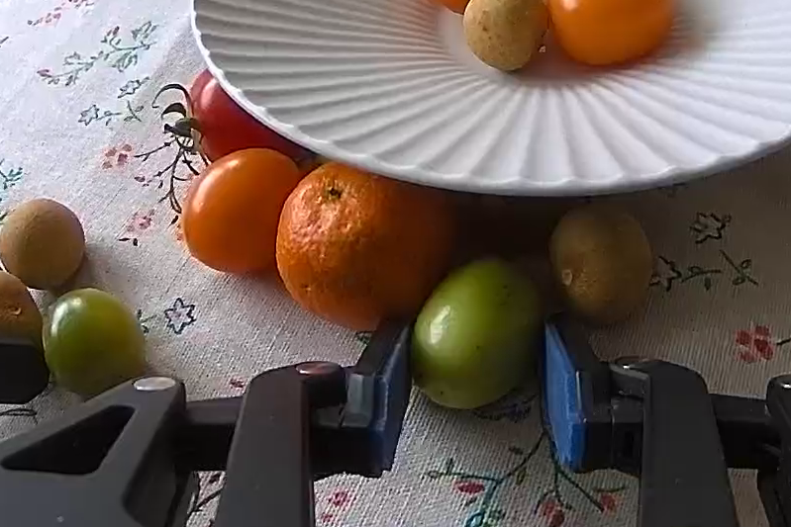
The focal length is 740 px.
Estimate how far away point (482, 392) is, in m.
0.134
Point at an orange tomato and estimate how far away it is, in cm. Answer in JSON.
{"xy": [609, 7], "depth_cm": 20.3}
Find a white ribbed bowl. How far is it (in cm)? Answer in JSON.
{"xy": [318, 25], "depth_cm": 21.3}
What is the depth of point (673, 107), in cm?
17.8
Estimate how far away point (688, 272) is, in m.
0.178
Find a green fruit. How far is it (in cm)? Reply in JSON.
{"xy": [92, 337], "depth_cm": 15.7}
